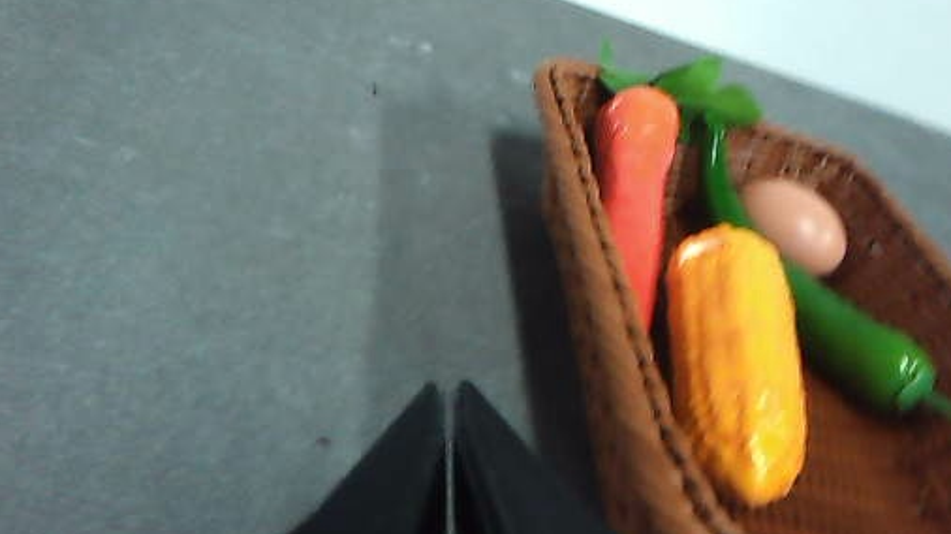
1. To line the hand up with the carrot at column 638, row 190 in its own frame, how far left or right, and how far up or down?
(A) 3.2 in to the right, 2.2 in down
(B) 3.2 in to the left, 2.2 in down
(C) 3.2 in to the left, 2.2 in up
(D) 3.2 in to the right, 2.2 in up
(A) 3.2 in to the right, 2.2 in down
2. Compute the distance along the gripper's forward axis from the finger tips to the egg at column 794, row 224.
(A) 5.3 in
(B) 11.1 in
(B) 11.1 in
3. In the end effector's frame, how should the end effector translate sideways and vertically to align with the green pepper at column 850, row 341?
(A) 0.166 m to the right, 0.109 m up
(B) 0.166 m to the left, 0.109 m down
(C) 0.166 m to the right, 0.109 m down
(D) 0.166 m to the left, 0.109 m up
(C) 0.166 m to the right, 0.109 m down
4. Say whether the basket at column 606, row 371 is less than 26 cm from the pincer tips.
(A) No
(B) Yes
(B) Yes
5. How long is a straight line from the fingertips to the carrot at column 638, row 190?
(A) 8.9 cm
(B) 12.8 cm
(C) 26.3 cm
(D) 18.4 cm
(C) 26.3 cm
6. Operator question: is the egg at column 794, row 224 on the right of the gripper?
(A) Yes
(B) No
(A) Yes
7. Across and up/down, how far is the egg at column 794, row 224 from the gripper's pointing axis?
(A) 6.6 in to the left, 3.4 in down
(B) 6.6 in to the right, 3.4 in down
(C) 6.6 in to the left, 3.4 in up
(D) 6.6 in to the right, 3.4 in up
(B) 6.6 in to the right, 3.4 in down
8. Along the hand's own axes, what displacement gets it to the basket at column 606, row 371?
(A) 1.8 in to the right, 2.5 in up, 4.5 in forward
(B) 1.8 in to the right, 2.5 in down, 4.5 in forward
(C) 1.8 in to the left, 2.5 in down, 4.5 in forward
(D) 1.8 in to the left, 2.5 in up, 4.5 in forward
(B) 1.8 in to the right, 2.5 in down, 4.5 in forward
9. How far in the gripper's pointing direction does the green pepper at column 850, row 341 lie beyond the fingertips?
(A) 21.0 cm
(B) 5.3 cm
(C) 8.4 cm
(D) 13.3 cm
(A) 21.0 cm
